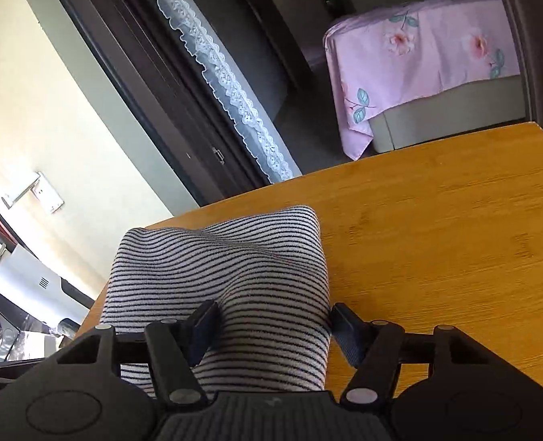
Distance of the spot at pixel column 142, row 401 relative to the spot at pixel column 353, row 298, in centimeters? Leave out the unit. 16.2
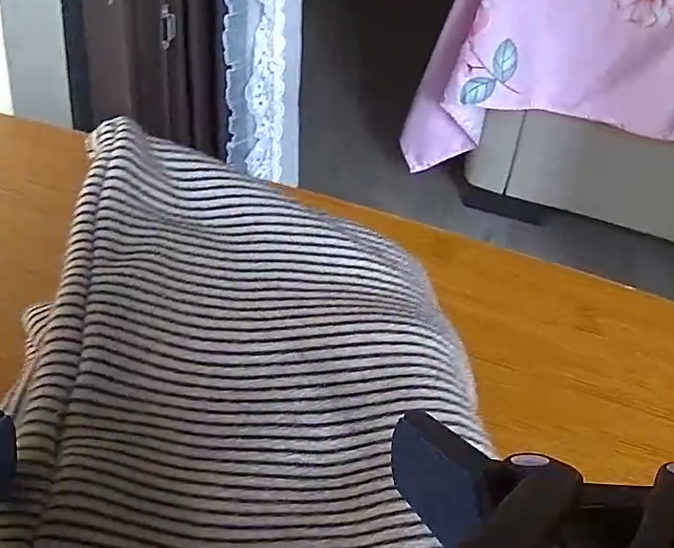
Distance of the spot at pixel column 432, row 80 relative to the spot at pixel column 58, row 210, in centimeters? Leave out the unit. 94.0
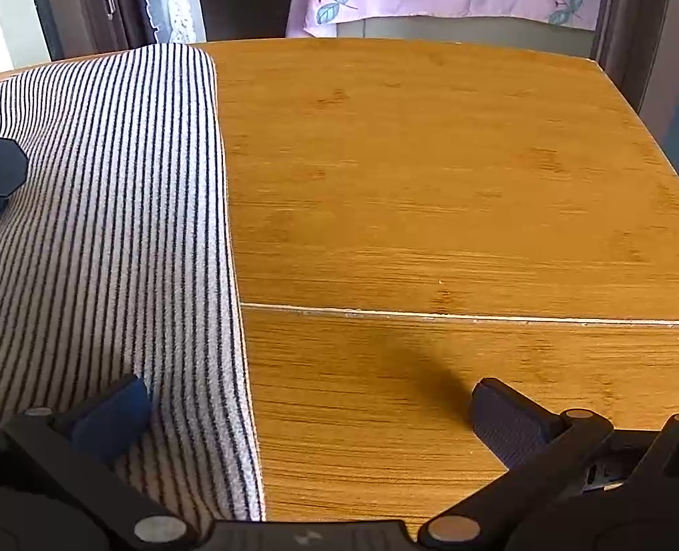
Distance of the spot at pixel column 407, row 244 relative to the spot at pixel column 485, row 172, in centimeters? Leave out the unit. 6.9
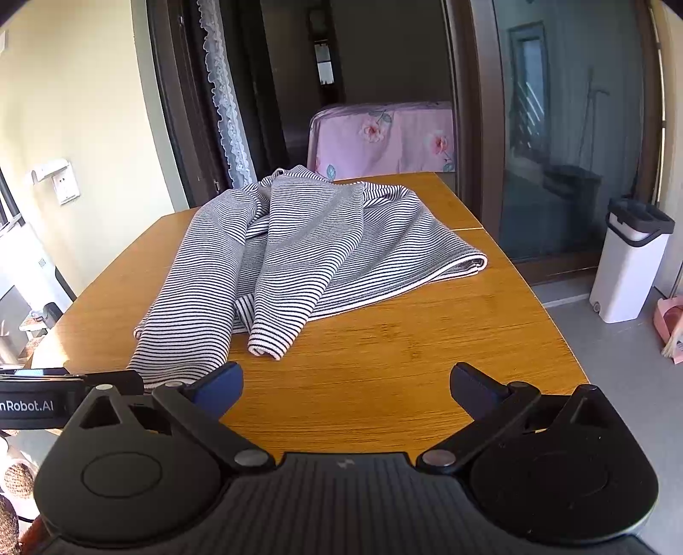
Distance of the spot at pixel column 537, row 168 relative to the spot at pixel column 405, row 295, in centimeters? Leave out the unit. 113.4
